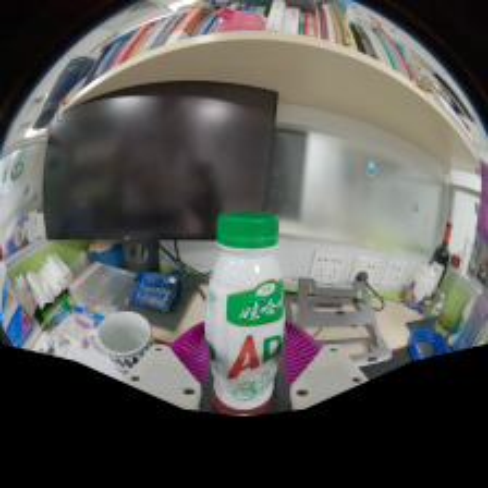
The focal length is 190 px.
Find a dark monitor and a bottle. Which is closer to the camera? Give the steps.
Dark monitor: pixel (162, 160), depth ≈ 30.0 cm
Bottle: pixel (245, 316), depth ≈ 9.5 cm
Depths: 9.5 < 30.0
Closer to the camera: bottle
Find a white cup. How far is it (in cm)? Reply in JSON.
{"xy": [125, 338], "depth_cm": 21.4}
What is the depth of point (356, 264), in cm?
43.0
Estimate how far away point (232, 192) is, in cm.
35.4
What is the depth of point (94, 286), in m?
0.304
